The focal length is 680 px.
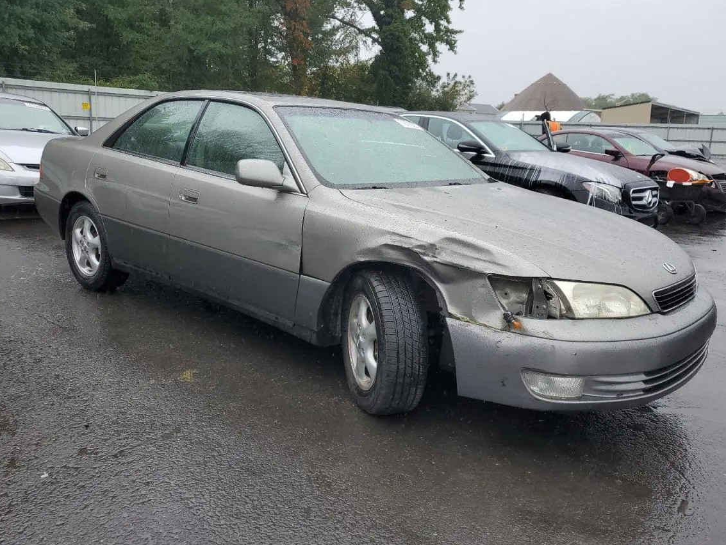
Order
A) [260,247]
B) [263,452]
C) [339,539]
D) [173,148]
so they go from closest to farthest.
1. [339,539]
2. [263,452]
3. [260,247]
4. [173,148]

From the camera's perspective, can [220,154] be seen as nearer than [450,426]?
No

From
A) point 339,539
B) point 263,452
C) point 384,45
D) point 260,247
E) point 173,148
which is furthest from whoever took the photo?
point 384,45

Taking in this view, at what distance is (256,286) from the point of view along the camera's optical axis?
3.82m

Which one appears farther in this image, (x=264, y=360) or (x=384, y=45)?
(x=384, y=45)

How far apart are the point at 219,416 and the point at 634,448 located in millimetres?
1976

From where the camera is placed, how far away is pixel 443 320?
3.10 m

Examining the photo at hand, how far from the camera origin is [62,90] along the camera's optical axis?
17406 mm

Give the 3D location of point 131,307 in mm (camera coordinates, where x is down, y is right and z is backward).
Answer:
(251, -1670, -4927)

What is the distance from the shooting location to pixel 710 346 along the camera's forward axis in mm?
4688

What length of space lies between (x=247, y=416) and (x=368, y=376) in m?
0.62

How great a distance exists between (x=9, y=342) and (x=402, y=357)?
2548 millimetres

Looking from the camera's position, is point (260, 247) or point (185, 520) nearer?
point (185, 520)

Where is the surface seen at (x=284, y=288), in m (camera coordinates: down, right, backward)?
(0.08, -0.42, -3.66)

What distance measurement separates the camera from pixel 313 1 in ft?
124

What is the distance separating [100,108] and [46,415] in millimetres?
17038

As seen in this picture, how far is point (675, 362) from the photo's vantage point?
3049mm

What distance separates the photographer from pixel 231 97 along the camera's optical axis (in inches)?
173

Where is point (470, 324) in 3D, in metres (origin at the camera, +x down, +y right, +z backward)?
(0.22, 0.46, -2.94)

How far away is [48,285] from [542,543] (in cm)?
439

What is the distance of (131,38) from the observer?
30.6 meters

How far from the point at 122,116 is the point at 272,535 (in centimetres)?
363

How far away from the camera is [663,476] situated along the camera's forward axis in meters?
2.97
